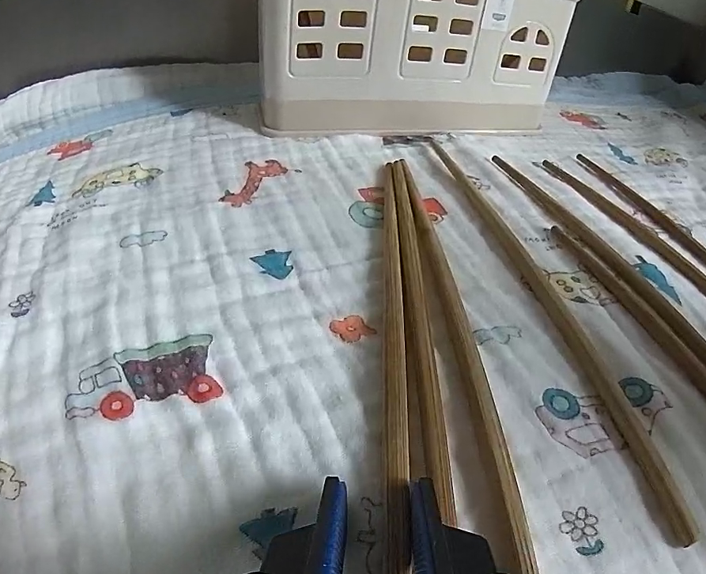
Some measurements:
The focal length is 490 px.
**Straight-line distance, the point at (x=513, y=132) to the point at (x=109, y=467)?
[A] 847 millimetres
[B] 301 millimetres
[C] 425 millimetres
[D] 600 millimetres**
B

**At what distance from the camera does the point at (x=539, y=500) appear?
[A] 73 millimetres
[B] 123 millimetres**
B

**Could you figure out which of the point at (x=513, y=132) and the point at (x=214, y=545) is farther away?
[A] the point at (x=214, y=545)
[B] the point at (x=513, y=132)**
B

